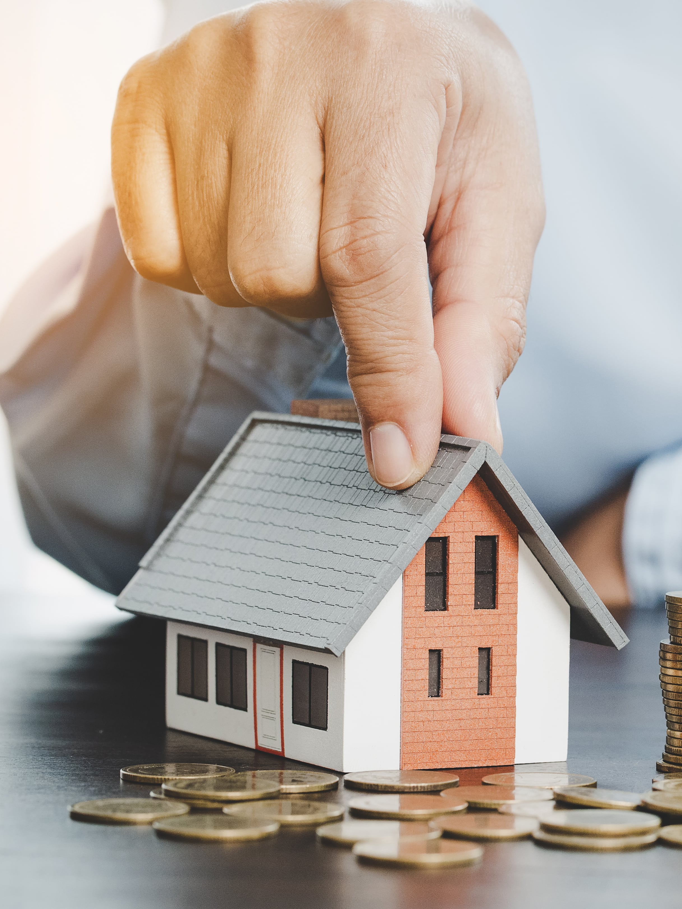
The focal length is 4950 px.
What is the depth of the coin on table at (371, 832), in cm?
87.0
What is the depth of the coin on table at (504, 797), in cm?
90.4
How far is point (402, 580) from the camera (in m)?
0.948
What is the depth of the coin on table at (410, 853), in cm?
85.5
